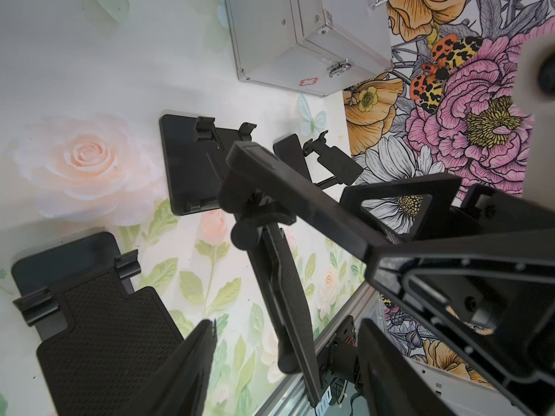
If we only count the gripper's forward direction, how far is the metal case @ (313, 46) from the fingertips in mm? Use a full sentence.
The along-axis distance from the fingertips to the metal case works out to 301 millimeters.
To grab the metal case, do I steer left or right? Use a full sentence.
The side of the gripper that the metal case is on is the right.
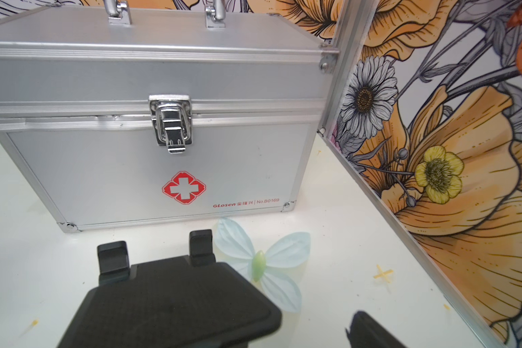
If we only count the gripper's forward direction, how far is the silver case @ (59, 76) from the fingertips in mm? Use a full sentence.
The along-axis distance from the fingertips to the silver case @ (59, 76) works out to 97 millimeters.
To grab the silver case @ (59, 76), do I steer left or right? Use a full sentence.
The side of the gripper that the silver case @ (59, 76) is on is the left.
